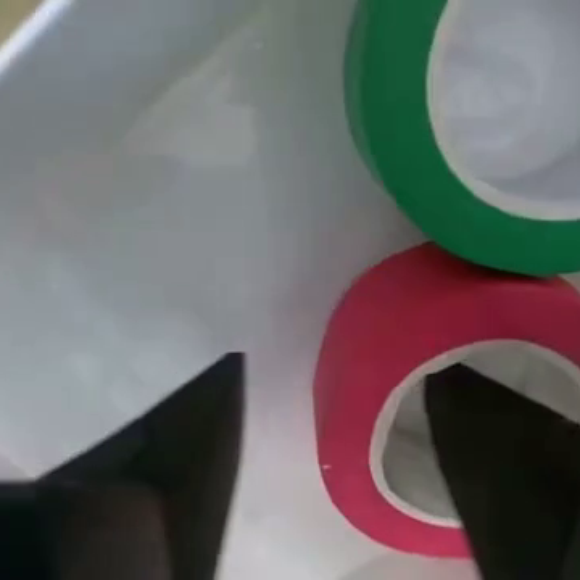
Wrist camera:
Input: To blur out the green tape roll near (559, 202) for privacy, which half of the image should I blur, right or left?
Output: Right
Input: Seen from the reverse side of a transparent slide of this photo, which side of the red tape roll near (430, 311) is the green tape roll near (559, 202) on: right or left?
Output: Left
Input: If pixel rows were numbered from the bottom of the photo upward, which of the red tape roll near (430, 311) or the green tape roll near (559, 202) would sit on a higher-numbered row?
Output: The green tape roll
